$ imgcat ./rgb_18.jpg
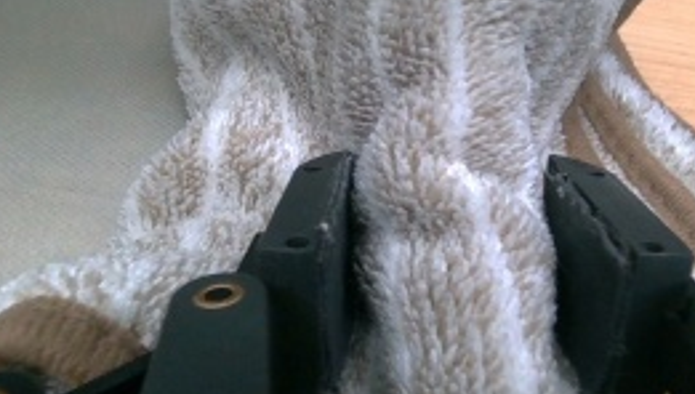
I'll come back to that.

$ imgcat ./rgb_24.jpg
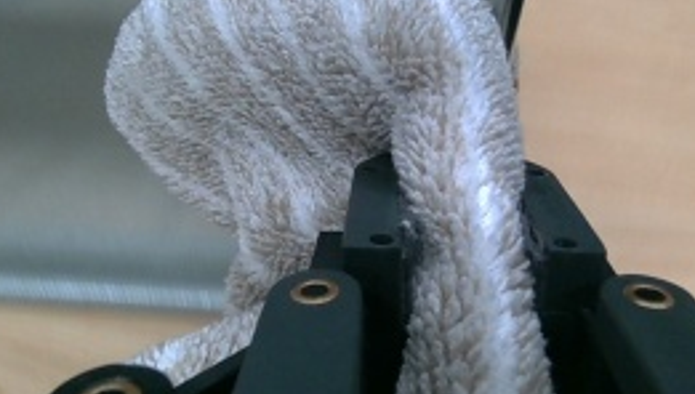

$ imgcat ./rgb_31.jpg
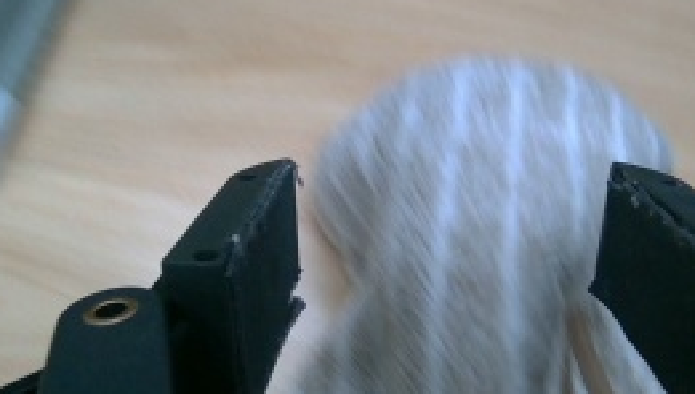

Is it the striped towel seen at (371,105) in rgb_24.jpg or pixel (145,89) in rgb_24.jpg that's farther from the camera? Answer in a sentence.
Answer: Comparing pixel (145,89) in rgb_24.jpg and the striped towel seen at (371,105) in rgb_24.jpg, the more distant object is pixel (145,89) in rgb_24.jpg.
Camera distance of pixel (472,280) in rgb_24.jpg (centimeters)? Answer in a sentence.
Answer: Along the camera's viewing axis, pixel (472,280) in rgb_24.jpg is 8.2 cm out.
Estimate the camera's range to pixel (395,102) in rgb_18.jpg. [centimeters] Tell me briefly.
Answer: Pixel (395,102) in rgb_18.jpg is at a depth of 9.3 cm.
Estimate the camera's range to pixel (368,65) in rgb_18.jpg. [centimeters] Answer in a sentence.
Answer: In camera coordinates, pixel (368,65) in rgb_18.jpg has a depth of 9.7 cm.
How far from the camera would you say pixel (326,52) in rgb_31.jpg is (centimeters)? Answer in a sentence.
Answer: Pixel (326,52) in rgb_31.jpg appears at a camera distance of 25.1 cm.
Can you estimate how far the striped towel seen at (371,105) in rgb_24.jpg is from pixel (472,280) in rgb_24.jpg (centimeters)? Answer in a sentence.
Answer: The distance from pixel (472,280) in rgb_24.jpg to the striped towel seen at (371,105) in rgb_24.jpg is 4.8 cm.
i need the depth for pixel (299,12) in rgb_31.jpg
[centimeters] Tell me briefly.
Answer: The camera depth at pixel (299,12) in rgb_31.jpg is 26.7 cm.
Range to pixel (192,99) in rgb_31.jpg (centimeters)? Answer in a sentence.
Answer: Pixel (192,99) in rgb_31.jpg lies at roughly 22.7 cm from the camera.
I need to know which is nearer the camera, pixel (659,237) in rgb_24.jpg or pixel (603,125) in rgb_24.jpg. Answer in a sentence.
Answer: Checking pixel (659,237) in rgb_24.jpg against pixel (603,125) in rgb_24.jpg, the one with less depth is pixel (659,237) in rgb_24.jpg.
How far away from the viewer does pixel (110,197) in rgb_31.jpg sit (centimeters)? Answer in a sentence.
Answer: The range from the camera to pixel (110,197) in rgb_31.jpg is 19.6 cm.
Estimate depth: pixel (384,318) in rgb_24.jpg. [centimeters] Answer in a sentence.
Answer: The camera sees pixel (384,318) in rgb_24.jpg at a depth of 8.2 cm.
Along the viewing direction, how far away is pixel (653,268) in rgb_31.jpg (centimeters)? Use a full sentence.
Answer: The distance from the camera to pixel (653,268) in rgb_31.jpg comes out to 8.1 cm.
